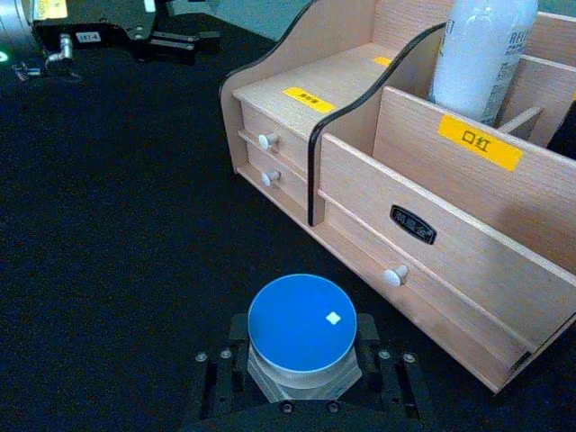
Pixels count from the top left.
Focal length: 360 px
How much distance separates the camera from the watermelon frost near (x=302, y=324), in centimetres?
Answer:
15.3 cm
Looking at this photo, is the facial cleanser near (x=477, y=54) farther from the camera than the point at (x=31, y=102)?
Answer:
no
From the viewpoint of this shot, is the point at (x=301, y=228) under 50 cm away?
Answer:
yes
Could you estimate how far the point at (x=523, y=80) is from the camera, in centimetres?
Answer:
22.4 cm
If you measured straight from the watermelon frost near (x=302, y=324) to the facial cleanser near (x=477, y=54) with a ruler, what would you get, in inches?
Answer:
6.9 in
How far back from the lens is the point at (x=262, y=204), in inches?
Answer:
12.4 in
